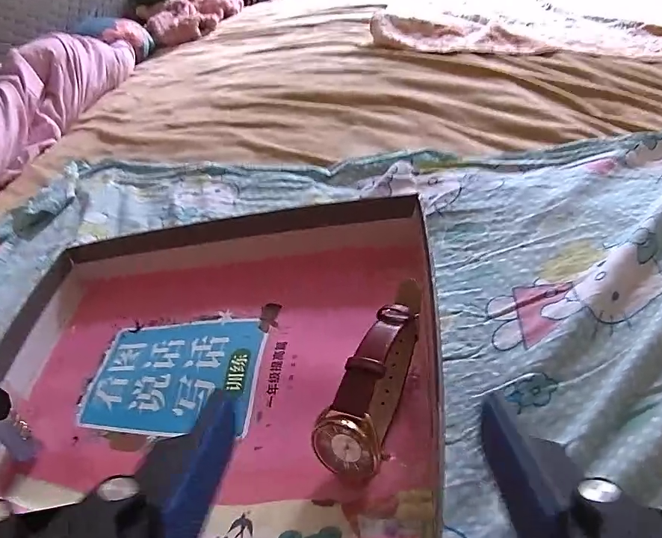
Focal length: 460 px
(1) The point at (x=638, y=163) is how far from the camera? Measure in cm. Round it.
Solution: 31 cm
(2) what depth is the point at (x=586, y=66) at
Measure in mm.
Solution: 486 mm
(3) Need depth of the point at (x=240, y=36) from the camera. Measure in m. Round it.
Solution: 1.12 m
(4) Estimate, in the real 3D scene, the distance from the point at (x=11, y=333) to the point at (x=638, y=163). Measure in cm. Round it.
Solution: 52 cm
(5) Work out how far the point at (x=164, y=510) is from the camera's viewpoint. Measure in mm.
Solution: 74 mm
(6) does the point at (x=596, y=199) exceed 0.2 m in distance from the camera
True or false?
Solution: true
